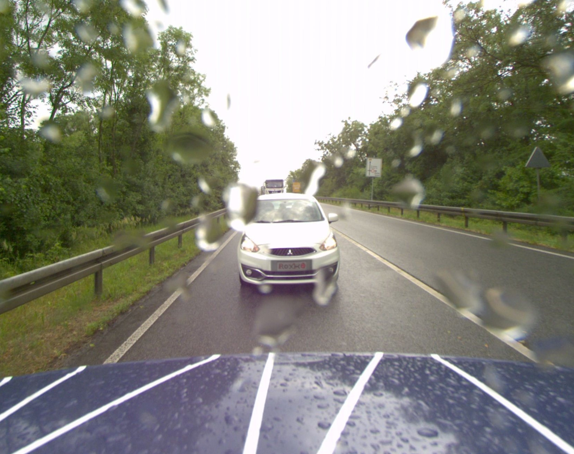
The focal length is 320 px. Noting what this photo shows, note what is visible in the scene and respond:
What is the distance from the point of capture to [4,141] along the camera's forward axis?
7.19m

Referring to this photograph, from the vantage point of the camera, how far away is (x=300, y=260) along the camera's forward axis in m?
4.92

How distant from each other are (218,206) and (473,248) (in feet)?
71.7

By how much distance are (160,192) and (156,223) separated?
178 cm

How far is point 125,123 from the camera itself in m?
14.6

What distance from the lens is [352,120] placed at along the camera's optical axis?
47179mm

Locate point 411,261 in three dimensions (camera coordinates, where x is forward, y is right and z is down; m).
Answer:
(7.55, 2.83, 0.75)

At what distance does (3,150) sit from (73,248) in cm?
286

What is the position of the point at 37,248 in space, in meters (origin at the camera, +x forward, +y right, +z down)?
(7.31, -5.91, 0.51)

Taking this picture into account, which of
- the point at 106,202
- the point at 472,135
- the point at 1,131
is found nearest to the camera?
the point at 1,131

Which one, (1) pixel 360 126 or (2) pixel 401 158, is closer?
(2) pixel 401 158

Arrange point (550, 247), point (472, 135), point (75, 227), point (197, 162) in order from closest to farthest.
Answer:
point (550, 247)
point (75, 227)
point (472, 135)
point (197, 162)

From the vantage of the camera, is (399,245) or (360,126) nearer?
(399,245)

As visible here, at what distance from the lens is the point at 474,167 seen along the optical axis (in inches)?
657

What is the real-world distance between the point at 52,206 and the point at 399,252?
9.20m

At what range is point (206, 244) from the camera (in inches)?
385

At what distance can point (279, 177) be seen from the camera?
3993 cm

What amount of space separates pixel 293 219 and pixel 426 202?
16.4 m

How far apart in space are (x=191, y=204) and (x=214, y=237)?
10.2 metres

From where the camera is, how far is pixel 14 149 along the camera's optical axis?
24.3 feet

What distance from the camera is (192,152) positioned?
83.4 ft

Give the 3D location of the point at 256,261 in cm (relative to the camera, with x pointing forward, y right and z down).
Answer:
(483, -48, 51)
